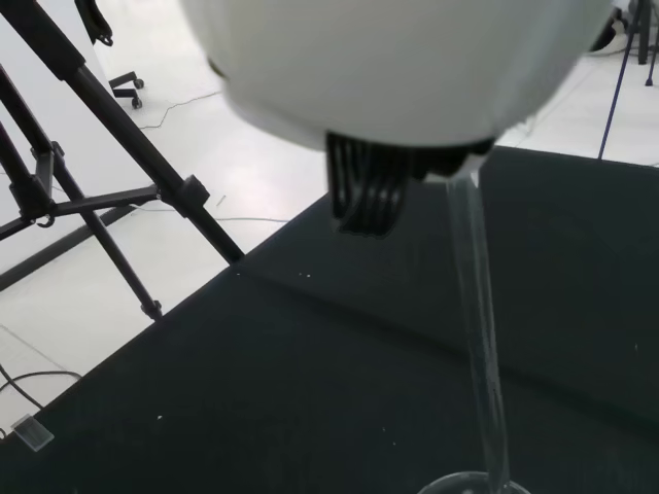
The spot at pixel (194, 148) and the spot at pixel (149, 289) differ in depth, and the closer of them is the spot at pixel (149, 289).
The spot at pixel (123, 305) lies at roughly 1.91 m from the camera.
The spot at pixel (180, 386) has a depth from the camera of 0.53 m.
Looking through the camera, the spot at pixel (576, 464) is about 0.40 m away.
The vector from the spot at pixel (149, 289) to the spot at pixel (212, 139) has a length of 1.09 m.
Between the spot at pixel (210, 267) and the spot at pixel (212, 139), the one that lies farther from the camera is the spot at pixel (212, 139).
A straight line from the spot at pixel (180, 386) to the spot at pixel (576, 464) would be 0.31 m long.
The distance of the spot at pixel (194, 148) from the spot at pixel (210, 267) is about 0.99 m.
